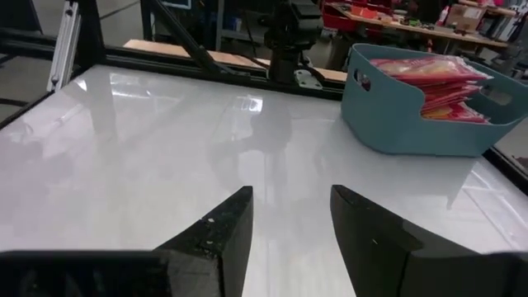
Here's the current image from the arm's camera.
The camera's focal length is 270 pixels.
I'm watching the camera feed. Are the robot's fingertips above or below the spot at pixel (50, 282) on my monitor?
above

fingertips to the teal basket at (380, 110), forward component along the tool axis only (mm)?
278 millimeters

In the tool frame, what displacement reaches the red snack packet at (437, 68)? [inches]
right 9.9 inches, up 1.2 inches, forward 12.8 inches

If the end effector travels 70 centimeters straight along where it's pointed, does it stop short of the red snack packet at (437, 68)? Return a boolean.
false

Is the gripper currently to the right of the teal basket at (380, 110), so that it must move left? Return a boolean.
false

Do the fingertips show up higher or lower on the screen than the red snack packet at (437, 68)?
lower

